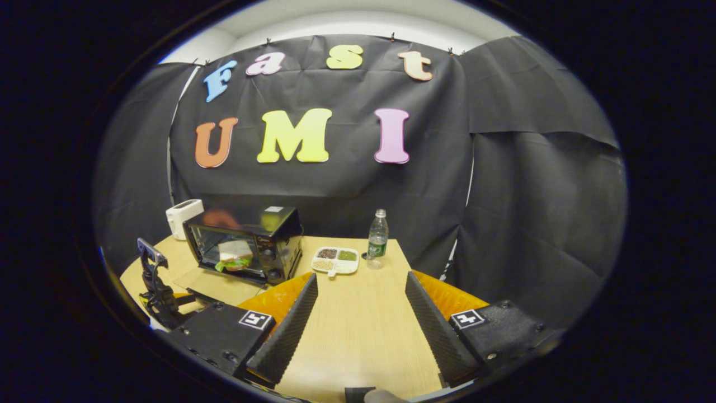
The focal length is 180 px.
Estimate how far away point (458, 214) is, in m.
0.840
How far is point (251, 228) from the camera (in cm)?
39.2
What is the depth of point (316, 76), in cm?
65.2
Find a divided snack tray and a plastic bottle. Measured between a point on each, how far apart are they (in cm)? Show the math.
Divided snack tray: at (334, 261), depth ≈ 59.6 cm
Plastic bottle: at (378, 227), depth ≈ 54.3 cm
Gap across the image ≈ 20.4 cm
Depth gap = 59.6 - 54.3 = 5.3 cm
Total distance = √(gap across the image² + depth gap²) = √(20.4² + 5.3²) = 21.1 cm
